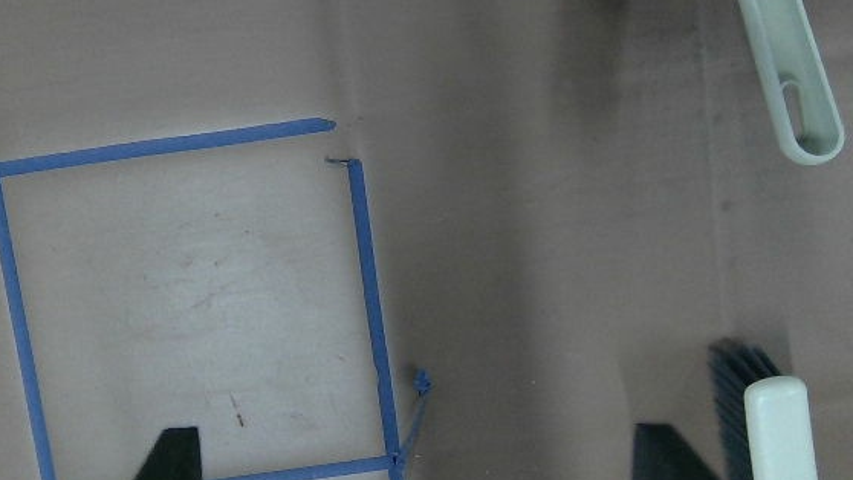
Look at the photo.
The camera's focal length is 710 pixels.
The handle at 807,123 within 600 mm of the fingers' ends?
yep
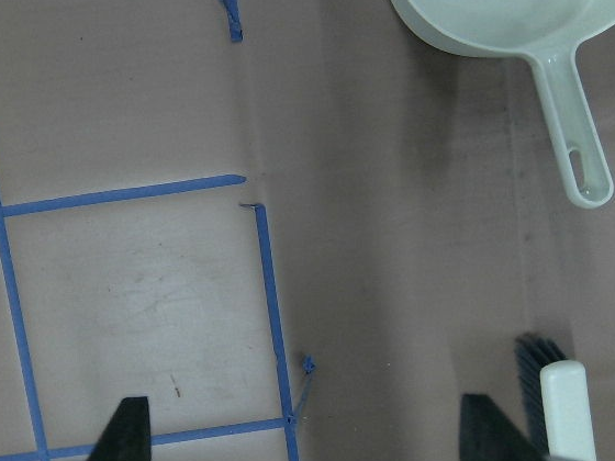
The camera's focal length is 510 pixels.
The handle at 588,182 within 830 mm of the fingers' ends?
yep
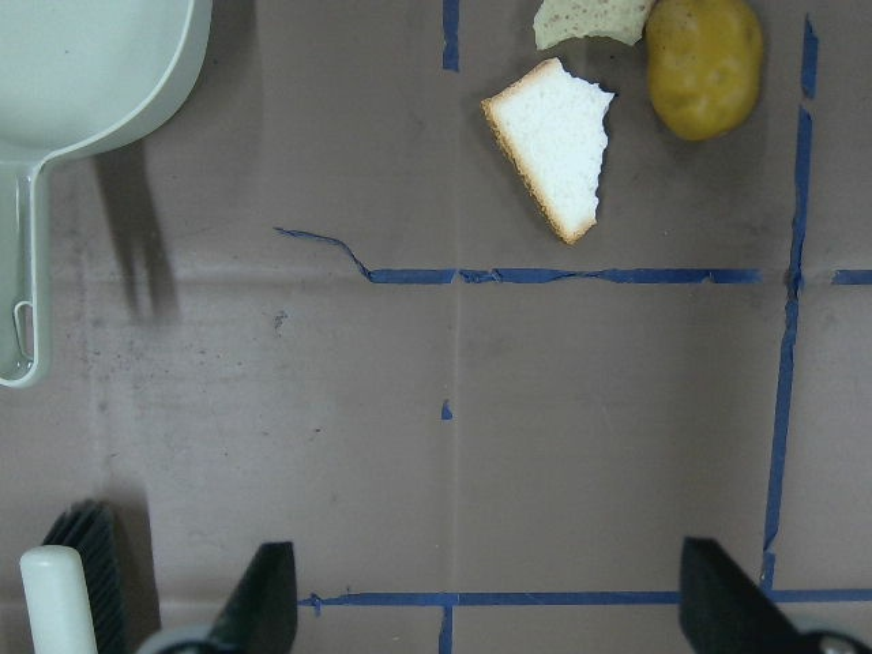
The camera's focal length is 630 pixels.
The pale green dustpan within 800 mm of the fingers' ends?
yep
